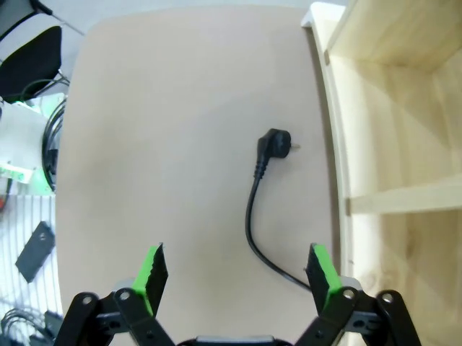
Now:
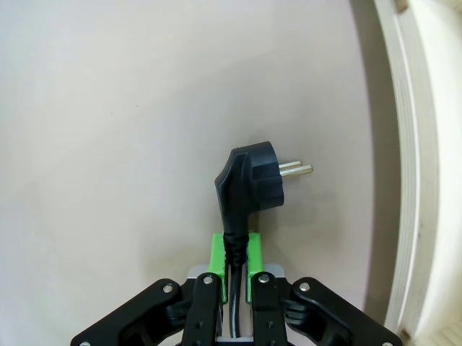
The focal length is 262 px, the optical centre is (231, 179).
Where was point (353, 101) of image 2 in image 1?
[312, 109]
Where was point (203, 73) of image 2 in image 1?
[244, 95]
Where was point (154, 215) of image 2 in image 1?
[218, 158]
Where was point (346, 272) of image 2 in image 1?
[316, 191]
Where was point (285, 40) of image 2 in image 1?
[280, 82]
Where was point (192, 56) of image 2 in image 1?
[238, 88]
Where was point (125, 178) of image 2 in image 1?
[204, 140]
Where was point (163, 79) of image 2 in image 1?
[225, 97]
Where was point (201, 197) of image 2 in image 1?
[242, 149]
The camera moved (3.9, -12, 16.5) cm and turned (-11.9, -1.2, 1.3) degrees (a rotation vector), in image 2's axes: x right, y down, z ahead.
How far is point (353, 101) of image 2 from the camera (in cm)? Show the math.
Same point in image 1: (312, 109)
Lens distortion: too large to triangulate
Depth by eye ~ 15.4 cm
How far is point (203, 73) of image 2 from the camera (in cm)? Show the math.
Same point in image 1: (244, 95)
Lens distortion: too large to triangulate
Depth by eye ~ 15.6 cm
